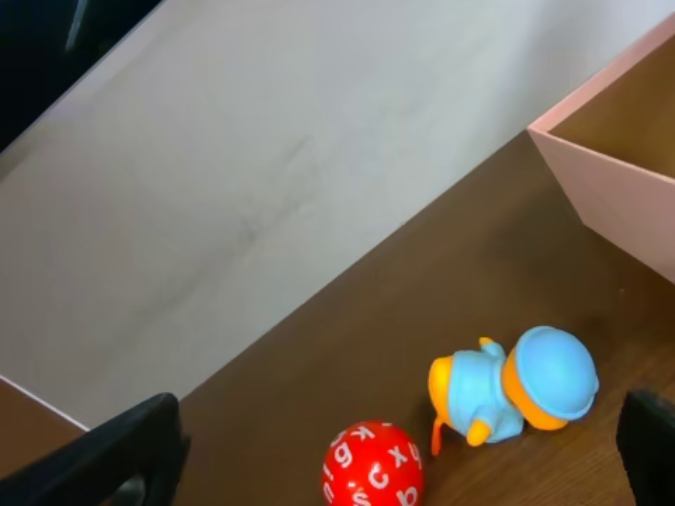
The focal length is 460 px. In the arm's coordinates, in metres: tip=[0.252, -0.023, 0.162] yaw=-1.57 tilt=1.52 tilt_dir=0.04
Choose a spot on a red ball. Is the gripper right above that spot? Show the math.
Red ball: at (371, 477)
Where the gripper would land: below the image
Gap right in the image ≈ -0.114 m
Gap up in the image ≈ 0.097 m
Image right, in the arm's axes = (cos(yaw), sin(yaw)) = (cos(-1.57), sin(-1.57)) = (0.001, -1.000)
Image up, in the arm's axes = (-sin(yaw), cos(yaw)) = (1.000, 0.001)
Move = gap right · image right + gap up · image up = -0.114 · (0.001, -1.000) + 0.097 · (1.000, 0.001) = (0.097, 0.114) m
Target = tip + move = (0.252, -0.023) + (0.097, 0.114) = (0.349, 0.091) m
Length of the move = √(0.097² + 0.114²) = 0.150 m
Lined up (within 0.02 m)? 0.150 ≥ 0.02, so no
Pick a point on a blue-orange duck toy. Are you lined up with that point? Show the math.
Blue-orange duck toy: at (494, 391)
Where the gripper would land: below the image
Gap right in the image ≈ -0.036 m
Gap up in the image ≈ 0.132 m
Image right, in the arm's axes = (cos(yaw), sin(yaw)) = (cos(-1.57), sin(-1.57)) = (0.001, -1.000)
Image up, in the arm's axes = (-sin(yaw), cos(yaw)) = (1.000, 0.001)
Move = gap right · image right + gap up · image up = -0.036 · (0.001, -1.000) + 0.132 · (1.000, 0.001) = (0.132, 0.036) m
Target = tip + move = (0.252, -0.023) + (0.132, 0.036) = (0.384, 0.013) m
Length of the move = √(0.132² + 0.036²) = 0.137 m
Lined up (within 0.02 m)? 0.137 ≥ 0.02, so no
